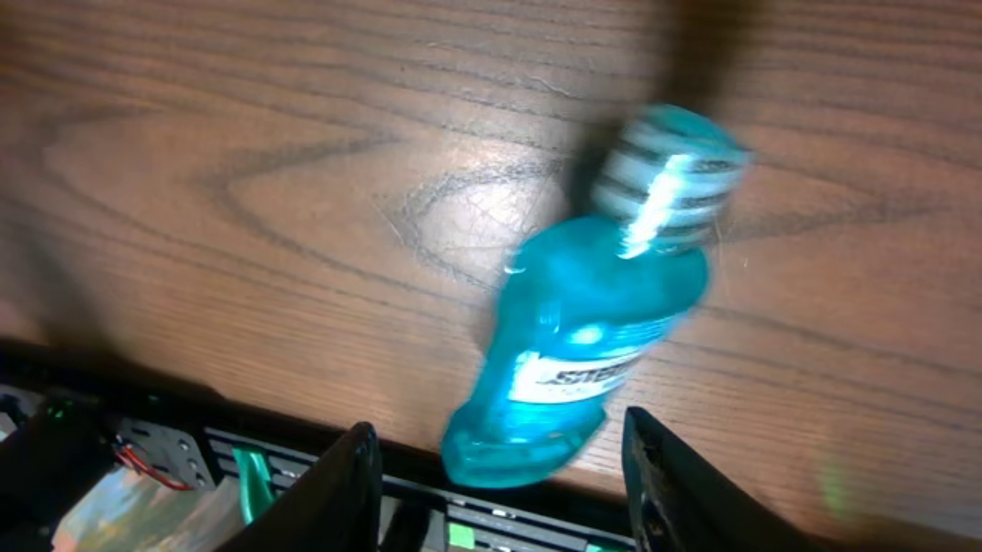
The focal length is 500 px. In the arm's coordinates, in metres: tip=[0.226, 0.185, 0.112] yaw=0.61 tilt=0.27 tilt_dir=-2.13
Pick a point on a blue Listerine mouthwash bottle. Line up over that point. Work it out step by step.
Blue Listerine mouthwash bottle: pixel (608, 278)
Where the gripper would land: (567, 205)
Error right in the image ≈ 0.019 m
Error up in the image ≈ 0.000 m
Image right, in the arm's axes = (cos(yaw), sin(yaw)) = (cos(0.61), sin(0.61)) = (0.820, 0.573)
Image up, in the arm's axes = (-sin(yaw), cos(yaw)) = (-0.573, 0.820)
Move = error right · image right + error up · image up = 0.019 · (0.820, 0.573) + 0.000 · (-0.573, 0.820) = (0.016, 0.011) m
New position = tip + move = (0.226, 0.185) + (0.016, 0.011) = (0.242, 0.196) m
Distance to move = √(0.016² + 0.011²) = 0.019 m
Lined up to begin with (within 0.02 m)? 0.019 < 0.02, so yes
